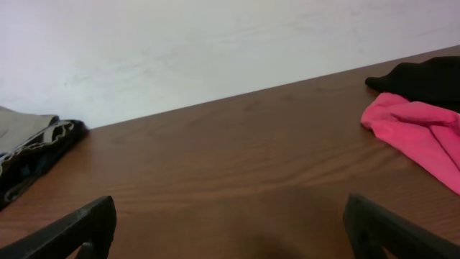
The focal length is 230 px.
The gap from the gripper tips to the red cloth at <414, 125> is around 36.3 centimeters.
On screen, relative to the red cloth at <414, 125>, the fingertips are lower.
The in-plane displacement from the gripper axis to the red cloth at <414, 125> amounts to 26.8 centimeters to the right and 6.4 centimeters down.
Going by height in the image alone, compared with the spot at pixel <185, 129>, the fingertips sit lower.
